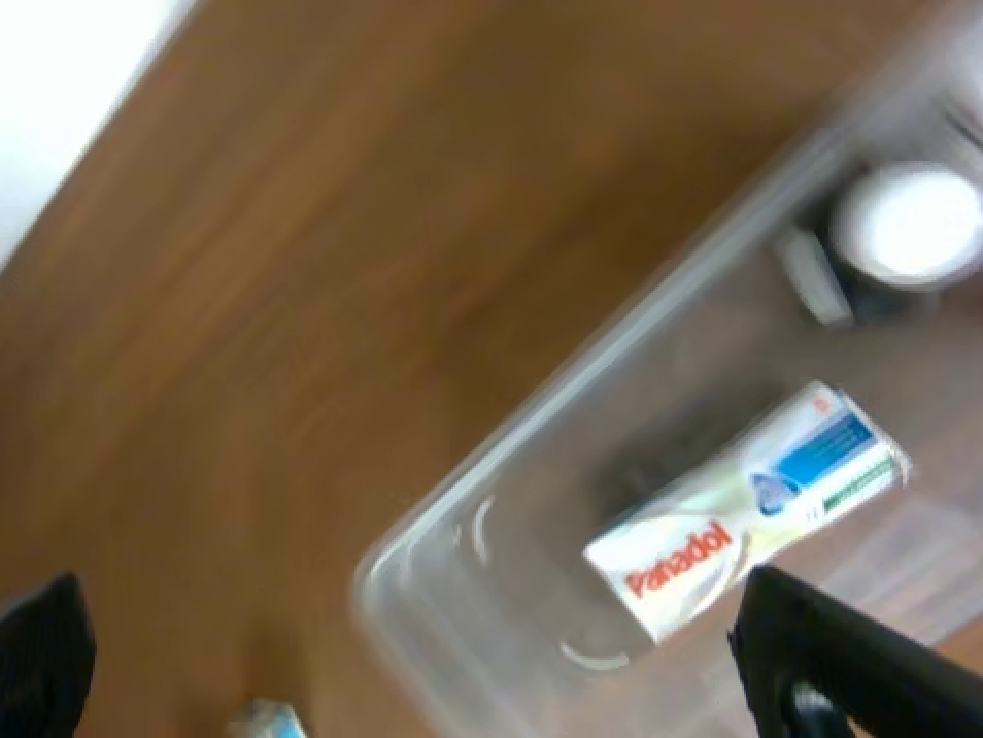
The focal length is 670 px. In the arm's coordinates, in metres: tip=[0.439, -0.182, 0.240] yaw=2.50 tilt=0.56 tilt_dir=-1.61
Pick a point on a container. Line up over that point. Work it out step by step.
Container: pixel (516, 648)
Where the gripper would land: (589, 438)
Gap right in the picture ≈ -0.036 m
Gap up in the picture ≈ -0.109 m
Picture right, in the arm's axes = (cos(yaw), sin(yaw)) = (cos(2.50), sin(2.50)) = (-0.801, 0.598)
Picture up, in the arm's axes = (-sin(yaw), cos(yaw)) = (-0.598, -0.801)
Move = gap right × picture right + gap up × picture up = -0.036 × (-0.801, 0.598) + (-0.109) × (-0.598, -0.801) = (0.094, 0.066) m
Target = tip + move = (0.439, -0.182) + (0.094, 0.066) = (0.533, -0.116) m
Length of the move = √(0.094² + 0.066²) = 0.115 m
Lined up before moving (within 0.02 m)? 0.115 ≥ 0.02, so no
